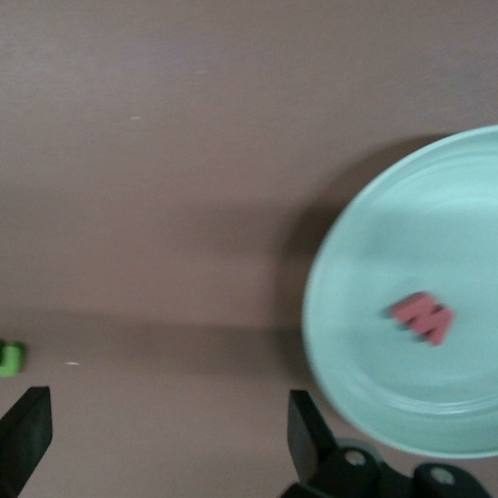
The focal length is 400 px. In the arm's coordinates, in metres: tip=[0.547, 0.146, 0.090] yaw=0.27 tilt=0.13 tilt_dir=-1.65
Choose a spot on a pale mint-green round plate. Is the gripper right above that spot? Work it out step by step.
Pale mint-green round plate: at (439, 226)
Spot straight below the gripper: (187, 311)
Gap right in the image ≈ 0.148 m
Gap up in the image ≈ 0.055 m
Image right, in the arm's axes = (cos(yaw), sin(yaw)) = (cos(0.27), sin(0.27)) = (0.964, 0.267)
Image up, in the arm's axes = (-sin(yaw), cos(yaw)) = (-0.267, 0.964)
Move = gap right × image right + gap up × image up = 0.148 × (0.964, 0.267) + 0.055 × (-0.267, 0.964) = (0.128, 0.093) m
New position = tip + move = (0.547, 0.146) + (0.128, 0.093) = (0.675, 0.239) m
Length of the move = √(0.128² + 0.093²) = 0.158 m
Lined up (within 0.02 m)? 0.158 ≥ 0.02, so no
